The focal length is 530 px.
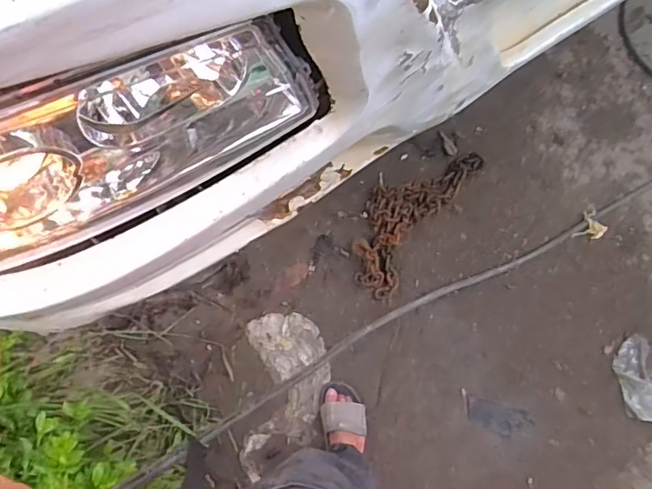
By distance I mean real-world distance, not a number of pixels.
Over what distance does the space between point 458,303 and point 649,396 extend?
53.8 cm

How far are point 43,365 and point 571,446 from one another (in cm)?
135.9

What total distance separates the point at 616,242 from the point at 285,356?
96.9 centimetres

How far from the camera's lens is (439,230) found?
1.46 meters

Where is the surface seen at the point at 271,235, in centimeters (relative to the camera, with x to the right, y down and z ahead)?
(-14.8, -2.5, 147.4)

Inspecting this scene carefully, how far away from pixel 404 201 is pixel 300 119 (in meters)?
1.01

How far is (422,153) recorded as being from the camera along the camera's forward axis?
148.4cm

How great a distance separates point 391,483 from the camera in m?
1.34

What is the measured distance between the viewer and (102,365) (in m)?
1.42

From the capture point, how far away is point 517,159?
1.48 m

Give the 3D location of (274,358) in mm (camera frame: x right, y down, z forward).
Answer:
(-135, 302, 1420)

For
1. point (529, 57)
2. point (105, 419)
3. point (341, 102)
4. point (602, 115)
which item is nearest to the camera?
point (341, 102)

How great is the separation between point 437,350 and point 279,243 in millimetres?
516

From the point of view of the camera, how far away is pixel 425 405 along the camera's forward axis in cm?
137.1

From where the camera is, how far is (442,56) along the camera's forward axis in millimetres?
512

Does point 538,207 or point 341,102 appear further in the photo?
point 538,207

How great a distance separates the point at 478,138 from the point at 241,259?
0.74 m

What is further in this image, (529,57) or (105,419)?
(105,419)

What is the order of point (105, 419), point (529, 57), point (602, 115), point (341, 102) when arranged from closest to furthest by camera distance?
1. point (341, 102)
2. point (529, 57)
3. point (105, 419)
4. point (602, 115)

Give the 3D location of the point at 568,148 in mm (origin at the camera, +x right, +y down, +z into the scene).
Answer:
(692, -274, 1489)

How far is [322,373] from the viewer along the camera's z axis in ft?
4.57

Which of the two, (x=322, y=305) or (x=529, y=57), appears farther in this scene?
(x=322, y=305)

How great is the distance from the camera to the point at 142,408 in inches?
53.57
